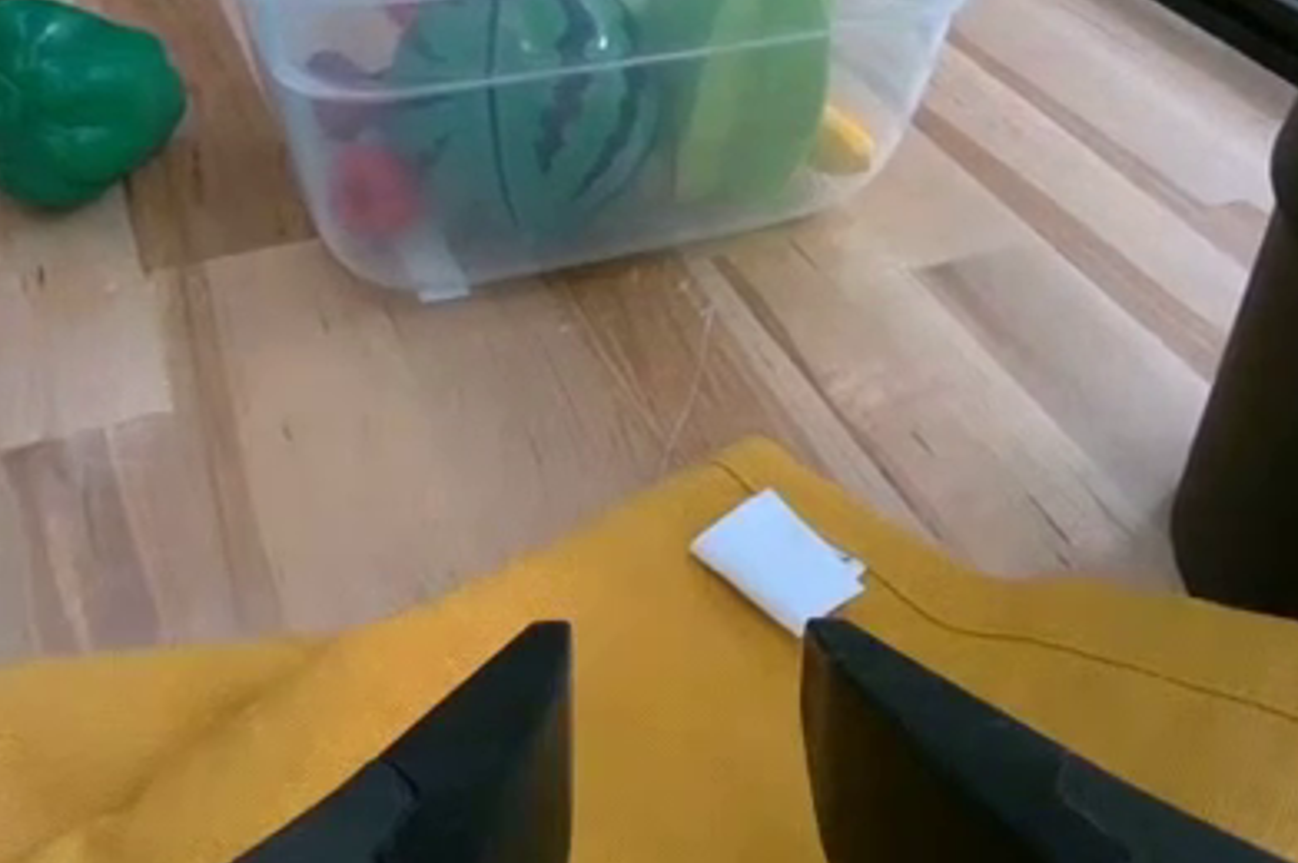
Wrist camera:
**Which has the shorter real-world length, the small white tag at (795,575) or the green toy pepper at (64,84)?
(A) the green toy pepper
(B) the small white tag**
B

**Toward the green toy pepper: must the small white tag shift left or right in the frame?
(A) left
(B) right**
A

**how far and which way, in camera directions (left/right, up/down, forward/back), is the yellow cloth at (101,771) from the green toy pepper at (64,84)?
(A) 48 mm right, then 133 mm down, then 88 mm back
(B) 48 mm left, then 133 mm up, then 88 mm back
(C) 48 mm right, then 133 mm up, then 88 mm back
(D) 48 mm left, then 133 mm down, then 88 mm back**
A

**The yellow cloth at (101,771) stays where it is. Does the small white tag need to move up or down in the image to get there?
(A) down
(B) up**
A

